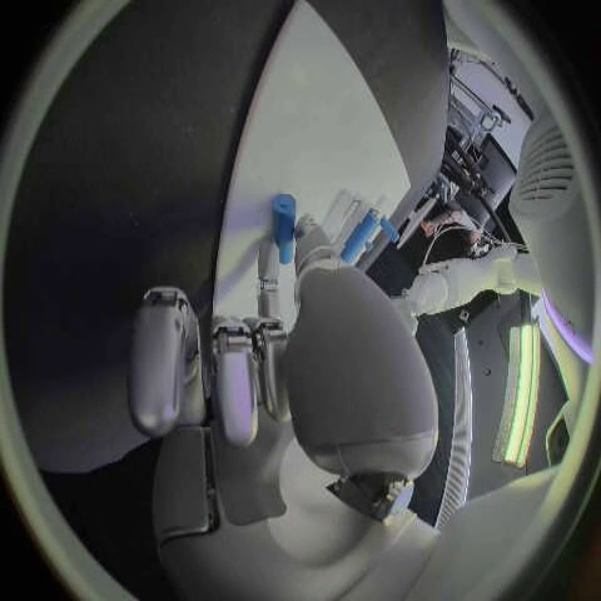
How far would I have to move to get from the surface at (223, 180) to the surface at (417, 284) in a straight line?
Answer: Roughly 0.498m.
Depth to the surface at (417, 284), please.
Answer: Roughly 0.398m.
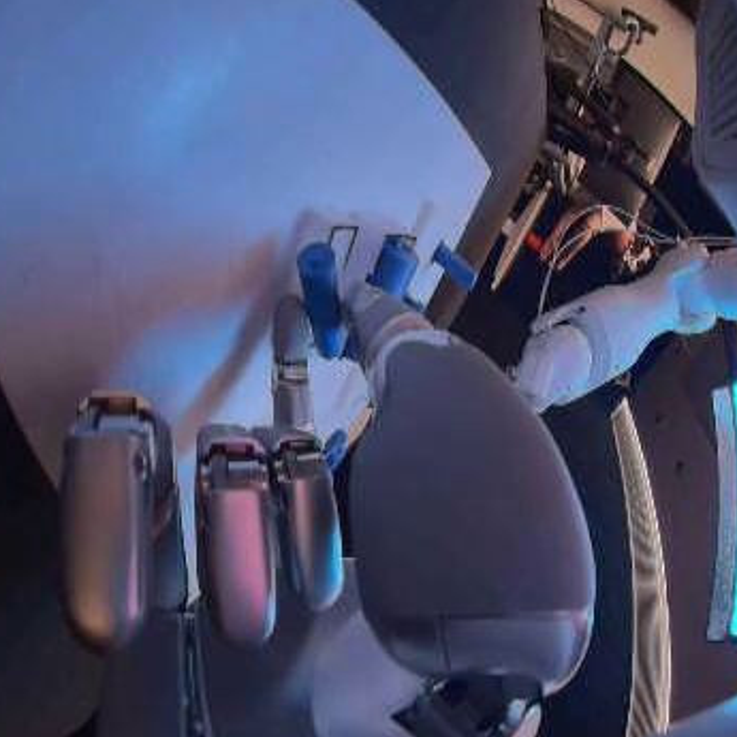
How far would I have to move to get from the surface at (353, 204) to the surface at (424, 193) in a straight line?
Answer: Roughly 0.076m.
Depth to the surface at (312, 208), please.
Answer: Roughly 0.112m.
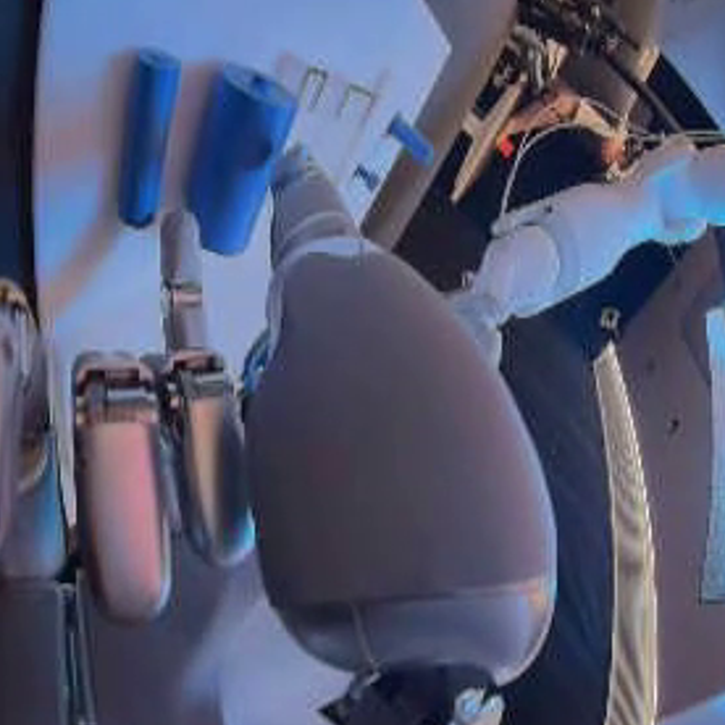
How far would I have to move to get from the surface at (45, 122) to the surface at (497, 306) in a straight line?
Answer: Roughly 0.480m.
Depth to the surface at (245, 124), please.
Answer: Roughly 0.108m.
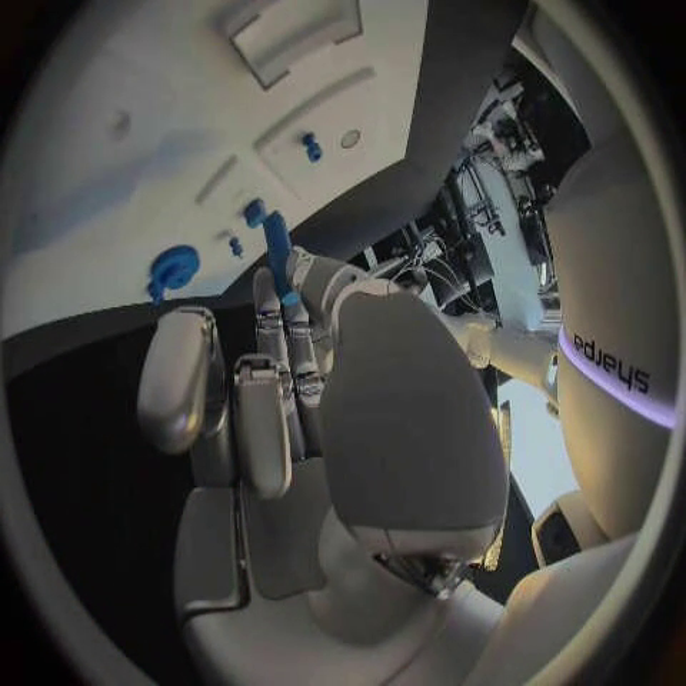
How far would I have to move to get from the surface at (239, 285) to the surface at (192, 159) in a straight line?
Answer: Roughly 0.288m.
Depth to the surface at (239, 285), please.
Answer: Roughly 0.365m.
